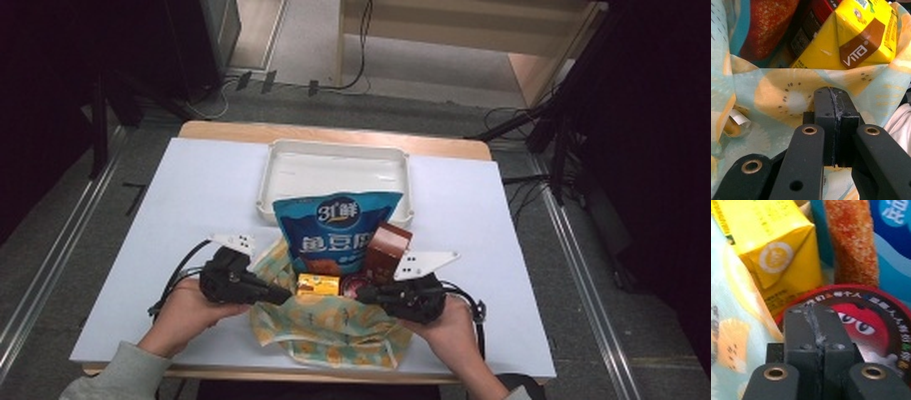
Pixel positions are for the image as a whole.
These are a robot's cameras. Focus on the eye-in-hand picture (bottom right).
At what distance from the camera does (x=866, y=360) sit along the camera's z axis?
0.357 feet

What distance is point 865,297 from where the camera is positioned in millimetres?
130

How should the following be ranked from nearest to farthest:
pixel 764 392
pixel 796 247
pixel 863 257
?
pixel 764 392 < pixel 796 247 < pixel 863 257

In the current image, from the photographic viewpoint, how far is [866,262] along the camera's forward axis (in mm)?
157

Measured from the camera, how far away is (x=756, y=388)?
2.49 inches

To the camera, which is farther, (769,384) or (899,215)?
(899,215)

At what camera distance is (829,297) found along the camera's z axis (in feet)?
0.436

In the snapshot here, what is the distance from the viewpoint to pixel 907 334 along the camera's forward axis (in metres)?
0.116

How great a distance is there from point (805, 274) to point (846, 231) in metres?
0.041

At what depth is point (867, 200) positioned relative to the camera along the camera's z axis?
0.444ft

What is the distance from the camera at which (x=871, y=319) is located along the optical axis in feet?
0.398

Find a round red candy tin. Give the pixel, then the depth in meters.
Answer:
(882,325), 0.119 meters

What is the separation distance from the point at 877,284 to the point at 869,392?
0.331 ft

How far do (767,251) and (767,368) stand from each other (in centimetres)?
5.7

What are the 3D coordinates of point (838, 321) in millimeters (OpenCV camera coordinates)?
(9, 7, 91)

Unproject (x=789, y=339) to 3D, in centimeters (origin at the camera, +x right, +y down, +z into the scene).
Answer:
(-0.6, 1.1, 8.2)

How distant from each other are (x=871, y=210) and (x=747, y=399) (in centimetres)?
10.6

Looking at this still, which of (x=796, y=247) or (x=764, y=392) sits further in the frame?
(x=796, y=247)
